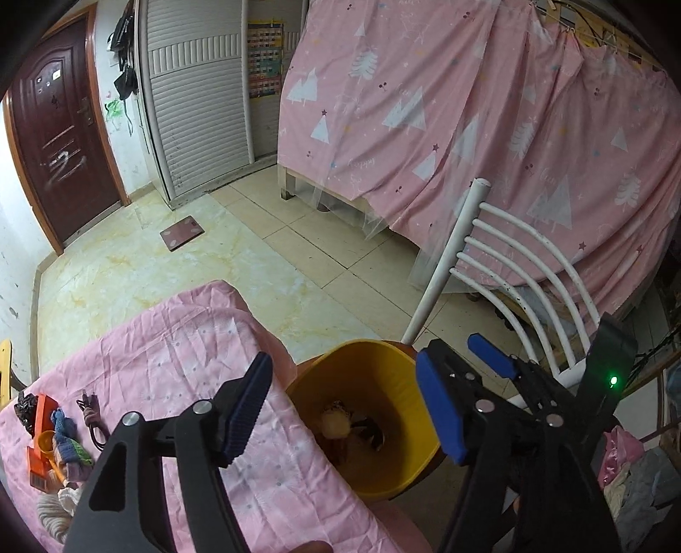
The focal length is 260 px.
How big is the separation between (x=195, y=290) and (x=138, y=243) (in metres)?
1.700

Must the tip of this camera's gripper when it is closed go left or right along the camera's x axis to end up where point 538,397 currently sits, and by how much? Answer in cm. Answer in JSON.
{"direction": "right", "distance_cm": 15.8}

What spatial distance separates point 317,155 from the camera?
1298 millimetres

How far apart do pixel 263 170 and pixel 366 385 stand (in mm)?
2085

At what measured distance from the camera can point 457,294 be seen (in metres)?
1.340

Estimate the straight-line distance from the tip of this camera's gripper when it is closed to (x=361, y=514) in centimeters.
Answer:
16.1

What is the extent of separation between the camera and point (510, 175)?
0.827 metres

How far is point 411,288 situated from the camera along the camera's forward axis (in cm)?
133.3

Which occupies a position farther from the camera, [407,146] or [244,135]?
[244,135]

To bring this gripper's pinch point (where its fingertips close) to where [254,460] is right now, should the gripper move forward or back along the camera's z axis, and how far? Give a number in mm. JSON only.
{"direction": "forward", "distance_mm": 51}

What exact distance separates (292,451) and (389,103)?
1.254m

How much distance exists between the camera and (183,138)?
1.339 metres

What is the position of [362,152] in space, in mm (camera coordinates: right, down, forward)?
(98, -666, 1144)

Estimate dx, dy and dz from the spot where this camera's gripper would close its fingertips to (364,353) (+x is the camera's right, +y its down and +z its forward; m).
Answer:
(0.037, 0.069, 0.286)

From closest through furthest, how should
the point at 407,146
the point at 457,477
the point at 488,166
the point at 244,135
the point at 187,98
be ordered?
the point at 457,477
the point at 488,166
the point at 407,146
the point at 187,98
the point at 244,135

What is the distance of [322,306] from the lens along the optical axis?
4.010 feet

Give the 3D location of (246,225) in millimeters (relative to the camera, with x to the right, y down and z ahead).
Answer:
(-608, -412, 1547)

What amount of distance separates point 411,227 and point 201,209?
1451mm

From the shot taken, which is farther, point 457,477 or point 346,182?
point 346,182

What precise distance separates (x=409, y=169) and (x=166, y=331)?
1128 millimetres

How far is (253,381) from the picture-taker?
9.2 centimetres

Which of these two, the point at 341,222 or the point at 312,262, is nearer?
the point at 312,262

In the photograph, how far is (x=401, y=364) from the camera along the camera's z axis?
0.401 meters

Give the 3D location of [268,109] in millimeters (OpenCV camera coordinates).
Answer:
(-607, -1490, 1713)

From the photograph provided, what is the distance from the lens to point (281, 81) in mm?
1600

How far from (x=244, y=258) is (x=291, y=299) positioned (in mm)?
398

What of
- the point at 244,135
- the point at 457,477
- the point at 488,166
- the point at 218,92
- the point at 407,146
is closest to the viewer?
the point at 457,477
